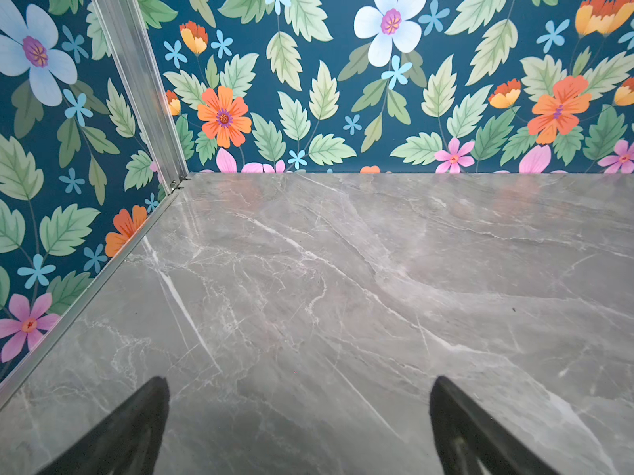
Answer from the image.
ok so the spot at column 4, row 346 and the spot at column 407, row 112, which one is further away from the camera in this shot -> That would be the spot at column 407, row 112.
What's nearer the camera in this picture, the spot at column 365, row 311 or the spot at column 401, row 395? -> Pretty sure it's the spot at column 401, row 395.
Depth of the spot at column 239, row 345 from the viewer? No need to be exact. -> About 212 millimetres.
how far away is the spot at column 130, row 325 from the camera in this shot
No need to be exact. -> The camera is 230 millimetres from the spot at column 130, row 325.
